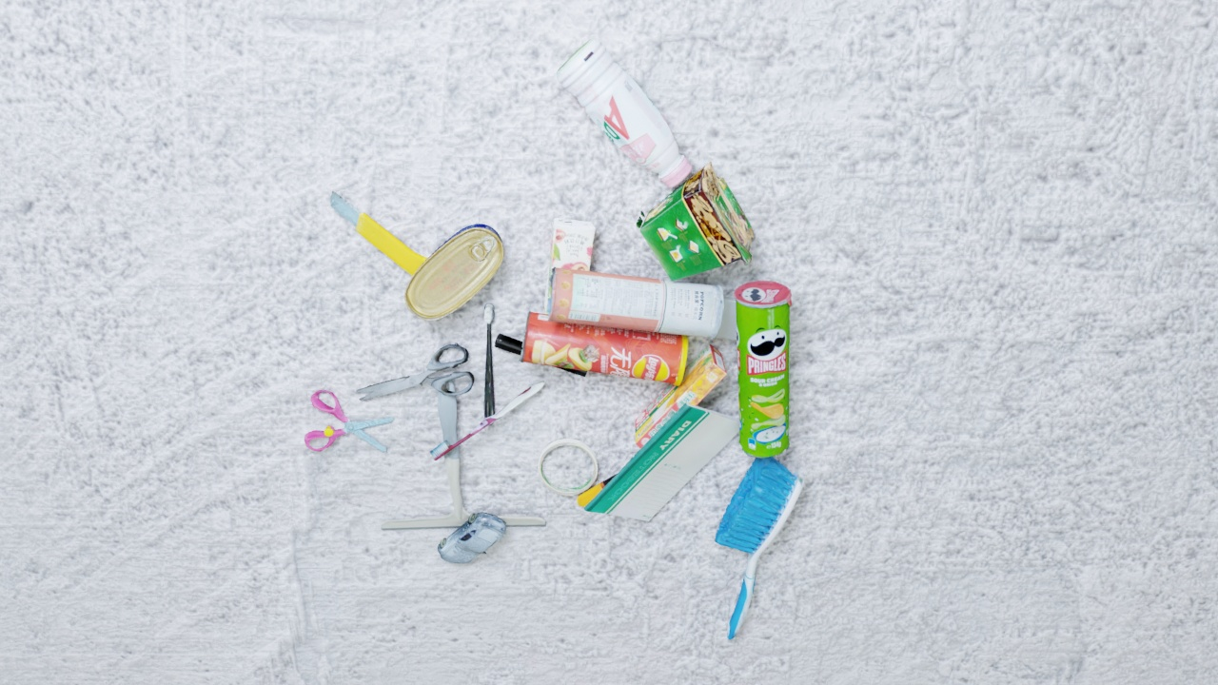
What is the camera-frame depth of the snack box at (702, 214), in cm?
108.5
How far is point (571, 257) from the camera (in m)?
1.109
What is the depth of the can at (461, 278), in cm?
112.5
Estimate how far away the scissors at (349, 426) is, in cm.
123.7
